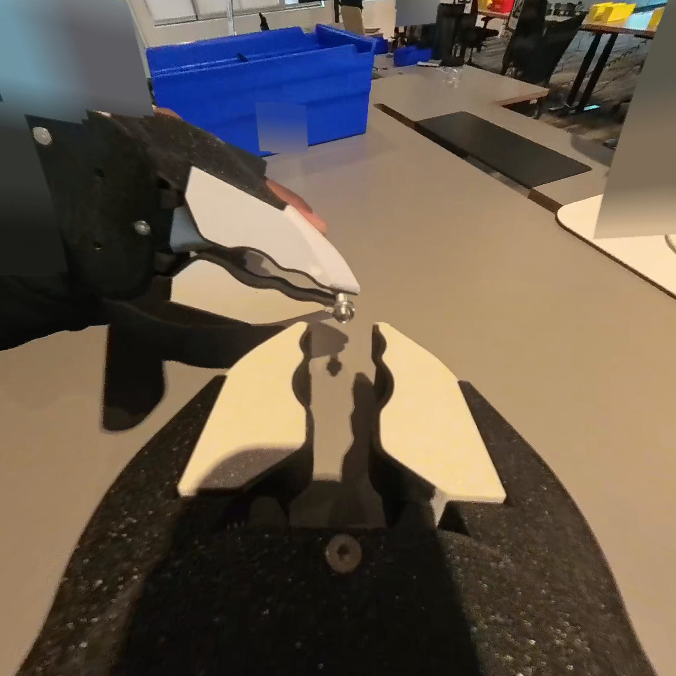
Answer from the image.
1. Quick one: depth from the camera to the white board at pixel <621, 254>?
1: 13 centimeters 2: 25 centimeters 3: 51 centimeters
2
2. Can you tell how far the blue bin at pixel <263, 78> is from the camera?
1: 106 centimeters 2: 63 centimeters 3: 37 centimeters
3
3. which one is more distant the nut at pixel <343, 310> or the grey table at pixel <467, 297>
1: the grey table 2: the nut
1
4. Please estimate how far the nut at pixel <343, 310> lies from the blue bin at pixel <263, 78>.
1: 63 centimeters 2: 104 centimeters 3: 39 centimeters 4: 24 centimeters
3
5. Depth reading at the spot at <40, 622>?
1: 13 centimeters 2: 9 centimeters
1
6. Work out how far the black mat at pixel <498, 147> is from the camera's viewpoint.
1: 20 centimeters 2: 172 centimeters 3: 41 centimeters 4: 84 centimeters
3
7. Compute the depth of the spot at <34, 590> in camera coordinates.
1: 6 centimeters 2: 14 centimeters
2
